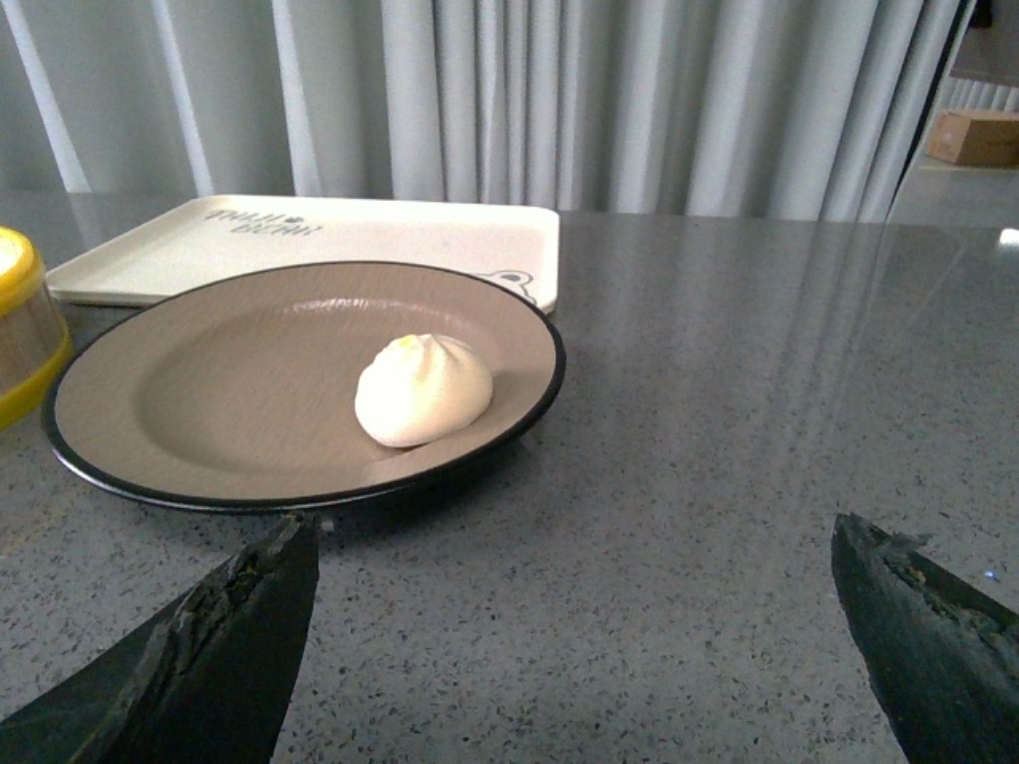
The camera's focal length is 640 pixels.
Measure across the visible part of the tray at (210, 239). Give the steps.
True span ~ 38.9 cm
Edges: (90, 250), (558, 255)
Span in pixels = sqrt((558 - 90)**2 + (255 - 250)**2) = 468 px
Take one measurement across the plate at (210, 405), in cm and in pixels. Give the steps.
True span ~ 21.0 cm
Edges: (46, 428), (562, 347)
Span in pixels = sqrt((562 - 46)**2 + (428 - 347)**2) = 522 px
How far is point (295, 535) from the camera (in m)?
0.089
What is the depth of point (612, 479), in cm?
29.3
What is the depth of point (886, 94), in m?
0.617
